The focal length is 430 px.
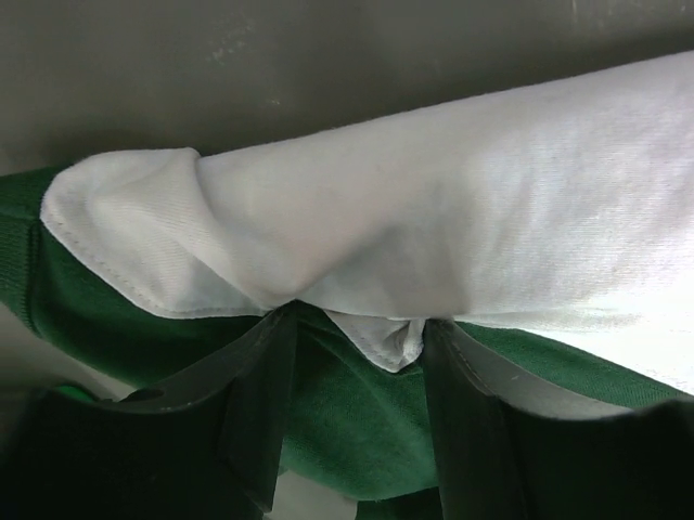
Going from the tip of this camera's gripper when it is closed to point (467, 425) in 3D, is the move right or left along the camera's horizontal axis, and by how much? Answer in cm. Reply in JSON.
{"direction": "right", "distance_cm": 2.1}

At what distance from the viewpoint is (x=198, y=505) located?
0.225 ft

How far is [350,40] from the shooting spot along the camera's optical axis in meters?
0.096

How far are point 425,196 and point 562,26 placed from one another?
4.7 cm

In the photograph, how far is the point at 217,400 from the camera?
2.78 inches

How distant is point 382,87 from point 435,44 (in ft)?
0.050

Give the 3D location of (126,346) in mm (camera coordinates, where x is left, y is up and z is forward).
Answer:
(69, -26, 128)

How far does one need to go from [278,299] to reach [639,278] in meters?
0.086

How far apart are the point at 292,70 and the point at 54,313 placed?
0.299 feet

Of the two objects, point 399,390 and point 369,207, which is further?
point 399,390

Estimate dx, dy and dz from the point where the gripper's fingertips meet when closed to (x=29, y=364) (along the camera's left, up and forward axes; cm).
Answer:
(15.6, -3.1, 5.2)

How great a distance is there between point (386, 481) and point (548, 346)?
83 millimetres

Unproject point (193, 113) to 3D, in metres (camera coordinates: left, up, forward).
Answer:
(0.042, 0.039, 0.111)

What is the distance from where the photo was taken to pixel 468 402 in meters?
0.081

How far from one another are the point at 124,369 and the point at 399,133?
10.8 centimetres

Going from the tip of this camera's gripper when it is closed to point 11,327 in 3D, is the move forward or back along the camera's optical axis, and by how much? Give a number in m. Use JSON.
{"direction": "forward", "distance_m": 0.034}

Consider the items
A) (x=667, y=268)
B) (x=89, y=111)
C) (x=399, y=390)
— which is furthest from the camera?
(x=399, y=390)

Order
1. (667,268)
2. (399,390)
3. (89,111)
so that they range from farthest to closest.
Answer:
(399,390), (89,111), (667,268)

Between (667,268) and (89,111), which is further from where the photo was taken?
(89,111)

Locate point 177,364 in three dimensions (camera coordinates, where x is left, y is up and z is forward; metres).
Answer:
(0.056, -0.033, 0.135)

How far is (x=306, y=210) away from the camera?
0.100 m

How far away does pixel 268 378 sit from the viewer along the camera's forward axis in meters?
0.106

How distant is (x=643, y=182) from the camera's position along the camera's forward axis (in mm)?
86

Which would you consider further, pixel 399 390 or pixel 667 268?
pixel 399 390

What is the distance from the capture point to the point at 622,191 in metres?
0.088

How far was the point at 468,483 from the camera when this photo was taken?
3.18 inches

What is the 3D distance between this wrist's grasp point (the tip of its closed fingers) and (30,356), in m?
0.162
